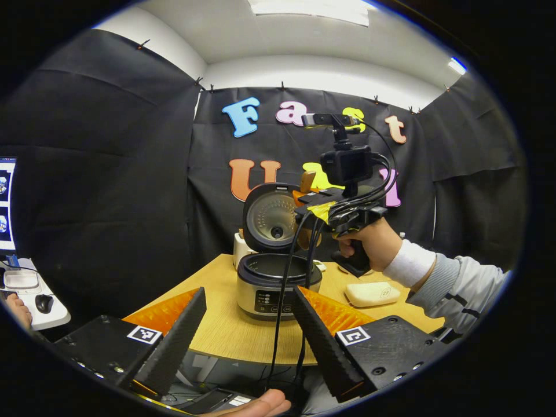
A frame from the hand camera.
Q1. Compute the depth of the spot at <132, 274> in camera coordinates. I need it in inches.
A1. 25.7 inches

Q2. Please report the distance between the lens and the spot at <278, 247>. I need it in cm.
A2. 57.9 centimetres

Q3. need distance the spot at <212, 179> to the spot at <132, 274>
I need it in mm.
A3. 771 millimetres

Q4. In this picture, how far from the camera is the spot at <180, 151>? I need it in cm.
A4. 95.3 centimetres

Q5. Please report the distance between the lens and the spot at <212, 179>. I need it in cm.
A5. 105.7 centimetres

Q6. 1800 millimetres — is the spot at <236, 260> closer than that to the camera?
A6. yes

